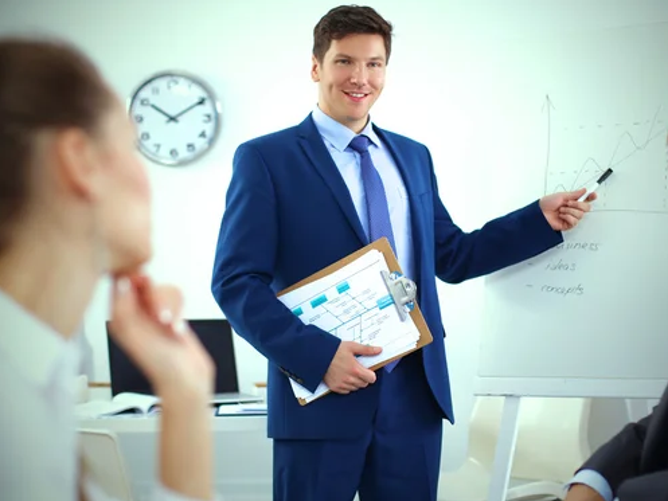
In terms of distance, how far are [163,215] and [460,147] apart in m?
1.28

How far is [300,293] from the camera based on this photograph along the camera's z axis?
1500 millimetres

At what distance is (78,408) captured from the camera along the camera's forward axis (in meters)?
2.44

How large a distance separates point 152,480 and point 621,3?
8.79 ft

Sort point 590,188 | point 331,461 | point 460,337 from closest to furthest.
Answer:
point 331,461, point 590,188, point 460,337

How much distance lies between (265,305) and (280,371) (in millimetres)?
159

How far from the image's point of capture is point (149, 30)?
3.26 m

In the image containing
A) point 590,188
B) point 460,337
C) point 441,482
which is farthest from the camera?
point 460,337

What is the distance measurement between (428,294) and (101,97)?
101 centimetres

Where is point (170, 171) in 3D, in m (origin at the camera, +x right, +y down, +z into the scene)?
(-0.69, -0.34, 3.41)

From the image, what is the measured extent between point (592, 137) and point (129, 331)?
1.44m

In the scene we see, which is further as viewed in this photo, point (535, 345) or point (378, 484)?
point (535, 345)

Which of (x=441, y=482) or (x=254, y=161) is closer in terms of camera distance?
(x=254, y=161)

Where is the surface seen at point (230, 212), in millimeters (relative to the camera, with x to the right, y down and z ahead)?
(-200, -73, 1557)

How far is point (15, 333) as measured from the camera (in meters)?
0.64

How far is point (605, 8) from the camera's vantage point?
3.01m

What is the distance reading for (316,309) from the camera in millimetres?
1512

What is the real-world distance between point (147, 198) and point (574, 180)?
1371 mm

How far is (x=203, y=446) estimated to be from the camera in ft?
2.29

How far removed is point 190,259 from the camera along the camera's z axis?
3.40 m

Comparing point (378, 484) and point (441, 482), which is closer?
point (378, 484)

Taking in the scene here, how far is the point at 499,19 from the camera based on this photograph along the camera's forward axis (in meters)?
3.23

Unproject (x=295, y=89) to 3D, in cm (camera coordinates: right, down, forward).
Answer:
(-16, -68, 339)
